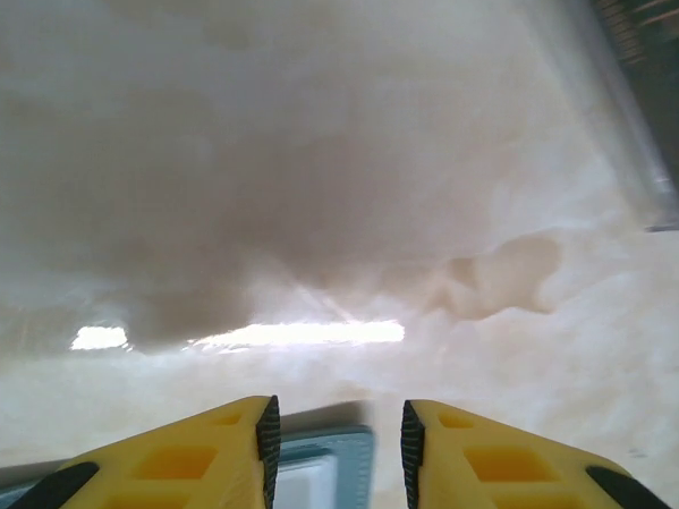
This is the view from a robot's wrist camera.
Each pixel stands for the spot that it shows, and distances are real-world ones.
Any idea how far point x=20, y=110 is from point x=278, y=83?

Approx. 4.8 centimetres

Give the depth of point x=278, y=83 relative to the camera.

Approx. 9.2 centimetres

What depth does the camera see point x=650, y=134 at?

Approx. 11.8 centimetres

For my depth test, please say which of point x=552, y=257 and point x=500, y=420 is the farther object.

Point x=500, y=420

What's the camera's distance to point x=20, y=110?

Approx. 8.0 centimetres

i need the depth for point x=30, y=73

Approx. 7.8 centimetres

